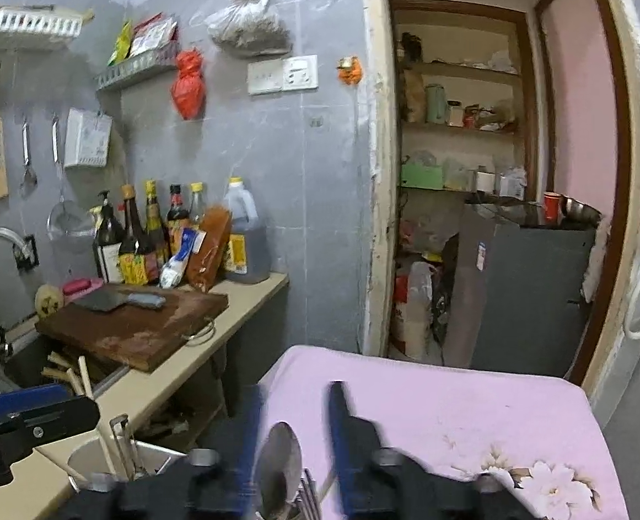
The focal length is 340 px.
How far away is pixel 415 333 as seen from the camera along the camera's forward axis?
1750mm

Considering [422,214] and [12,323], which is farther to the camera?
[422,214]

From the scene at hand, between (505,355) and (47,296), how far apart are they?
4.860 feet

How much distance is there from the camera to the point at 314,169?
0.780 m

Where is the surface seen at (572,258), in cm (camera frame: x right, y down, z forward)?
(91.7, -4.0, 98.0)

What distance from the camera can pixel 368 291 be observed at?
2.743 feet

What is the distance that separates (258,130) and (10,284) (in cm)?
71.6

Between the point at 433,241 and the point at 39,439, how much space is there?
1.984 meters

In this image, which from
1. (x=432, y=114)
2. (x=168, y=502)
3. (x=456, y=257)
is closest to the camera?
(x=168, y=502)

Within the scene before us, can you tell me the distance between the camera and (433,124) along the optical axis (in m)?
1.826

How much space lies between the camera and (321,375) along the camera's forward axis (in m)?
0.452

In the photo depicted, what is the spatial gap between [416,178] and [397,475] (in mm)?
1894

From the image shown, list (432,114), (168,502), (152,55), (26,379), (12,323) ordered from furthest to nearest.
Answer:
(432,114) > (152,55) > (12,323) > (26,379) > (168,502)

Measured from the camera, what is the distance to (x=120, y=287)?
728mm

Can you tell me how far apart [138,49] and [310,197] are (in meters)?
0.618

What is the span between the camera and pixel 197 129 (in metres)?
0.821

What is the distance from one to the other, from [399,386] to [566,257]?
0.977 m

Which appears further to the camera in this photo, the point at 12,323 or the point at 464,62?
the point at 464,62

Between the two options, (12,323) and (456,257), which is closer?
(12,323)

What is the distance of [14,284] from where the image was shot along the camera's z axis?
56.3cm

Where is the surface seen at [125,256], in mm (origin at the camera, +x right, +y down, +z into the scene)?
(-470, -20, 730)

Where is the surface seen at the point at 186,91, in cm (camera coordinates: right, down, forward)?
(-31.4, -42.7, 71.6)

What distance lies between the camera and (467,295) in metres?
1.323
